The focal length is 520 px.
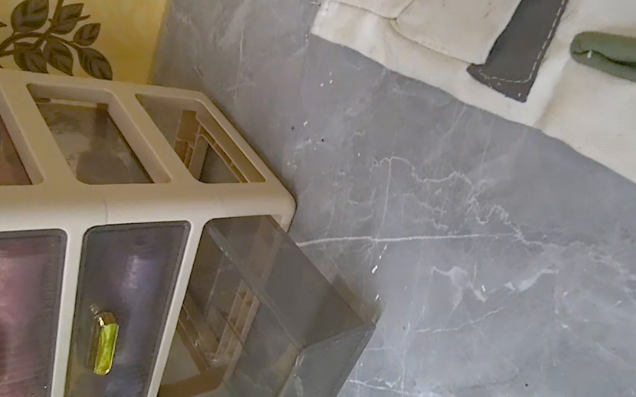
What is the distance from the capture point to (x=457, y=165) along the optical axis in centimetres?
29.3

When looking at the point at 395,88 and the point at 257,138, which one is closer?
the point at 395,88

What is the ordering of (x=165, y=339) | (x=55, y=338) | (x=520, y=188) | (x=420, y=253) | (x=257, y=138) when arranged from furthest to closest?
(x=257, y=138) > (x=165, y=339) > (x=55, y=338) > (x=420, y=253) > (x=520, y=188)

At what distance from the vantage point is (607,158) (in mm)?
228

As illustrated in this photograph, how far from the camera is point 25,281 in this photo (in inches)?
11.89

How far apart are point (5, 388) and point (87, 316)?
0.217ft

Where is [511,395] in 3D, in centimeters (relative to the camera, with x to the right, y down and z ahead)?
(10.5, 10.0, 26.8)

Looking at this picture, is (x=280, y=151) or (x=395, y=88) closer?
(x=395, y=88)

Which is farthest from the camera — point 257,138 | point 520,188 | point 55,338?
point 257,138

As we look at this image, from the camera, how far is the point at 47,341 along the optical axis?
33.0cm

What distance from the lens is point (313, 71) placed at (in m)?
0.38

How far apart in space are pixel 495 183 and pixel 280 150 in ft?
0.59

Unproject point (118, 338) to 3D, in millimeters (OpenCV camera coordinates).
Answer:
(-140, 93, 356)

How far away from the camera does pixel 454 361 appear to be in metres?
0.29

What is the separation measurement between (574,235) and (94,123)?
31.9cm

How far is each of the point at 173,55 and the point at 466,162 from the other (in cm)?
34.5

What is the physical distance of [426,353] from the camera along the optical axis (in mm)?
309

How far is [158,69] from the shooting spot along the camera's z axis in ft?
1.83

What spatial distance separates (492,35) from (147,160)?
0.744ft

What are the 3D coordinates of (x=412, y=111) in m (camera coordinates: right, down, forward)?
(0.056, -0.045, 0.316)

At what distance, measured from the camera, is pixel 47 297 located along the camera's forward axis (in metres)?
0.31

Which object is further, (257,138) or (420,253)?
(257,138)

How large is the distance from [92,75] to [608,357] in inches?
21.08
